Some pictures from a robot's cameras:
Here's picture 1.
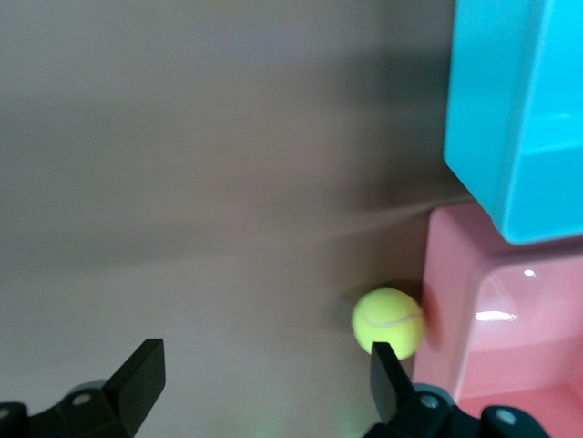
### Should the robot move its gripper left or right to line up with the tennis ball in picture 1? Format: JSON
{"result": "right"}

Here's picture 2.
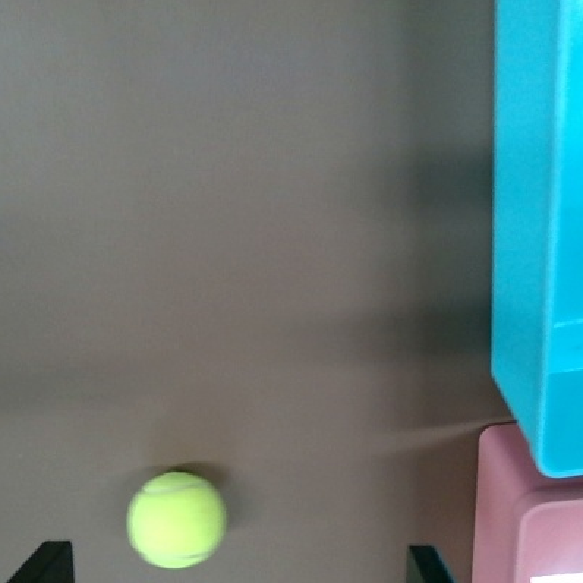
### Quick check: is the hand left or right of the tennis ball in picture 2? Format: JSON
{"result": "right"}

